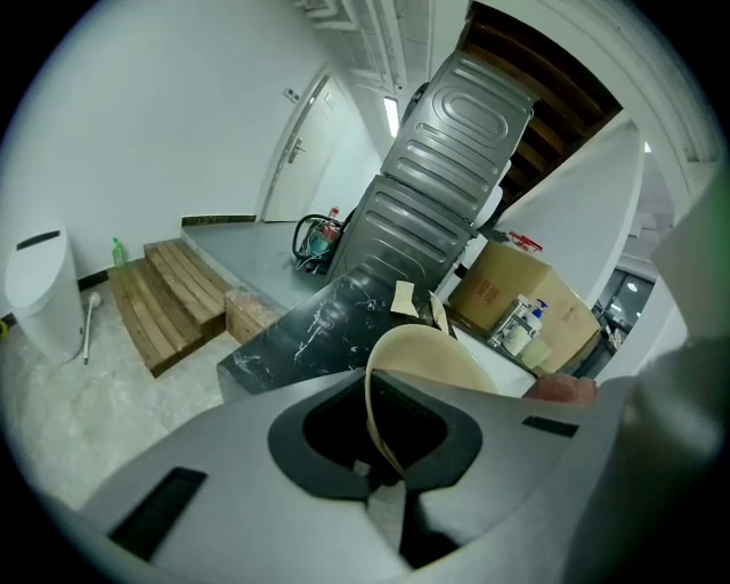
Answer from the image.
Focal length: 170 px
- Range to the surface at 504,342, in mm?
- 484 millimeters.
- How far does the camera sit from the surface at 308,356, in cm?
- 14.9 centimeters.
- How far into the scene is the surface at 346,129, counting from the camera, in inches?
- 87.5 inches.
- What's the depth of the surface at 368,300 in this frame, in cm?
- 30.2 centimeters.
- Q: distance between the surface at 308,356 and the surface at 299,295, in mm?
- 1117 millimeters.
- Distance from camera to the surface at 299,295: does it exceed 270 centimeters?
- No.
